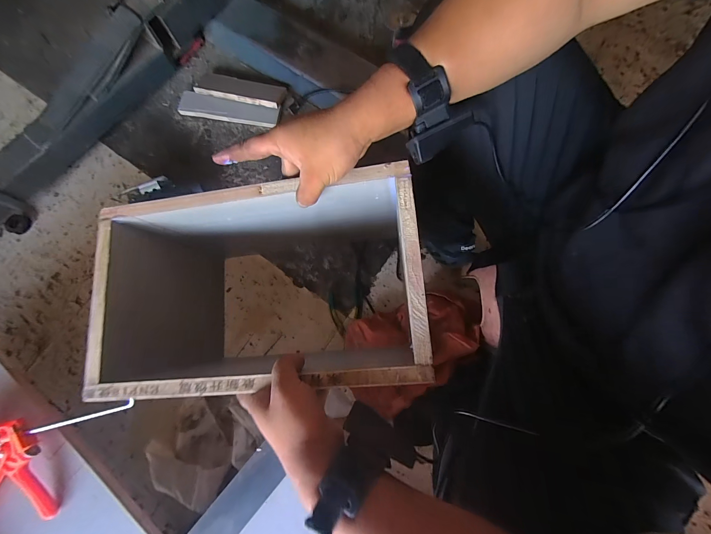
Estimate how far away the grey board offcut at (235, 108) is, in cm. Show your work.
Opposite edges: (179, 102), (278, 117)
Real span ≈ 28.6 cm
Span in the image = √((278 − 179)² + (117 − 102)²) = 100 px
Focal length ≈ 310 px
Distance from the camera = focal length × real span ÷ span in the image = 310 × 28.6 ÷ 100 = 88.7 cm
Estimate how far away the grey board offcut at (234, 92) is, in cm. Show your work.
Opposite edges: (197, 81), (285, 99)
Real span ≈ 25.5 cm
Span in the image = √((285 − 197)² + (99 − 81)²) = 90 px
Distance from the camera = focal length × real span ÷ span in the image = 310 × 25.5 ÷ 90 = 87.8 cm
